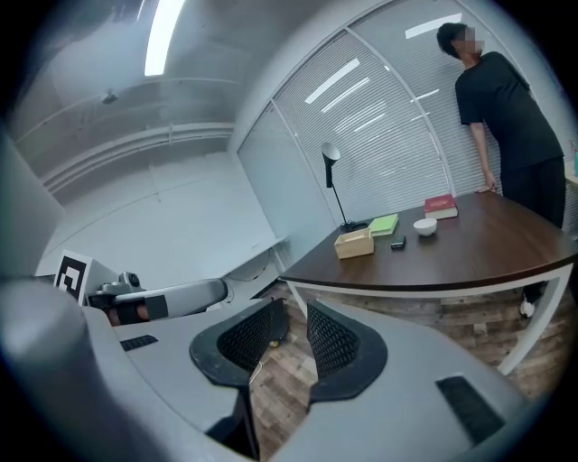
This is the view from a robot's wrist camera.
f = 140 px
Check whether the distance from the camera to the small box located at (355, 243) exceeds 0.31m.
yes
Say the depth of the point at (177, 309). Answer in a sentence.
It's roughly 0.088m from the lens.
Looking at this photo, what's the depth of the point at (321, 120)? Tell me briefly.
Maybe 1.008m.
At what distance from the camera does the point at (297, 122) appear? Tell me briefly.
Close to 1.165m.
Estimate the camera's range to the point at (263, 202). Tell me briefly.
Estimated at 2.071m.
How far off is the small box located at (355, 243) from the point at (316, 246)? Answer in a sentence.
I'd say 0.436m.
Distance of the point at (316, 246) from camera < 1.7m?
yes
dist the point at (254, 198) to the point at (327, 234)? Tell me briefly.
Looks like 1.310m.
